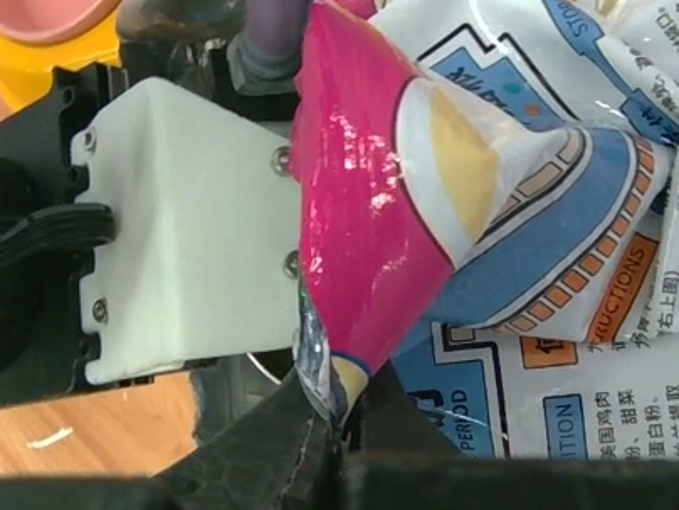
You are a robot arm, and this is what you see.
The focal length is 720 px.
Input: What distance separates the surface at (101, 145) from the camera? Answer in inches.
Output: 6.4 in.
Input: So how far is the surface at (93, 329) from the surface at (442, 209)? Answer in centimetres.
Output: 9.8 cm.
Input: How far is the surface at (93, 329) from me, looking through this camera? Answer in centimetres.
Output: 16.6 cm.
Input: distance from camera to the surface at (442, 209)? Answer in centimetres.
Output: 10.1 cm.
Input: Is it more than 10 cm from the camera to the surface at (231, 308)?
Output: Yes.
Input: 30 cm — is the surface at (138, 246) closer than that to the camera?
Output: Yes.
